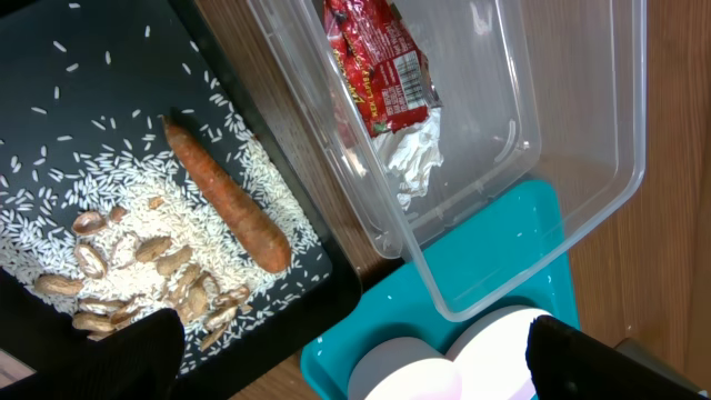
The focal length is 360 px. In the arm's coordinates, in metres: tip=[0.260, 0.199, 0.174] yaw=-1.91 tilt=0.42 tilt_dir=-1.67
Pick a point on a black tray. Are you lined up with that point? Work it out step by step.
Black tray: at (40, 339)
Going straight down, the gripper lands at: (252, 164)
Offset right in the image ≈ -0.143 m
Offset up in the image ≈ -0.098 m
Image right, in the arm's axes = (cos(yaw), sin(yaw)) = (cos(-1.91), sin(-1.91)) = (-0.333, -0.943)
Image up, in the arm's axes = (-sin(yaw), cos(yaw)) = (0.943, -0.333)
Move = offset right * image right + offset up * image up = -0.143 * (-0.333, -0.943) + (-0.098) * (0.943, -0.333) = (-0.045, 0.167) m
Target = tip + move = (0.260, 0.199) + (-0.045, 0.167) = (0.215, 0.366) m
Distance to move = sqrt((-0.045)^2 + 0.167^2) = 0.173 m
Lined up (within 0.02 m)? 0.173 >= 0.02, so no
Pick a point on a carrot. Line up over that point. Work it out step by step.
Carrot: at (256, 229)
Going straight down, the gripper lands at: (252, 164)
Offset right in the image ≈ -0.005 m
Offset up in the image ≈ -0.040 m
Image right, in the arm's axes = (cos(yaw), sin(yaw)) = (cos(-1.91), sin(-1.91)) = (-0.333, -0.943)
Image up, in the arm's axes = (-sin(yaw), cos(yaw)) = (0.943, -0.333)
Move = offset right * image right + offset up * image up = -0.005 * (-0.333, -0.943) + (-0.040) * (0.943, -0.333) = (-0.036, 0.018) m
Target = tip + move = (0.260, 0.199) + (-0.036, 0.018) = (0.224, 0.217) m
Distance to move = sqrt((-0.036)^2 + 0.018^2) = 0.040 m
Lined up to begin with (within 0.02 m)? 0.040 >= 0.02, so no
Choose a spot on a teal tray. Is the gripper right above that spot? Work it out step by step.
Teal tray: at (396, 312)
Going straight down, the gripper lands at: (252, 164)
Offset right in the image ≈ 0.122 m
Offset up in the image ≈ -0.163 m
Image right, in the arm's axes = (cos(yaw), sin(yaw)) = (cos(-1.91), sin(-1.91)) = (-0.333, -0.943)
Image up, in the arm's axes = (-sin(yaw), cos(yaw)) = (0.943, -0.333)
Move = offset right * image right + offset up * image up = 0.122 * (-0.333, -0.943) + (-0.163) * (0.943, -0.333) = (-0.194, -0.061) m
Target = tip + move = (0.260, 0.199) + (-0.194, -0.061) = (0.066, 0.138) m
Distance to move = sqrt((-0.194)^2 + (-0.061)^2) = 0.203 m
Lined up (within 0.02 m)? 0.203 >= 0.02, so no
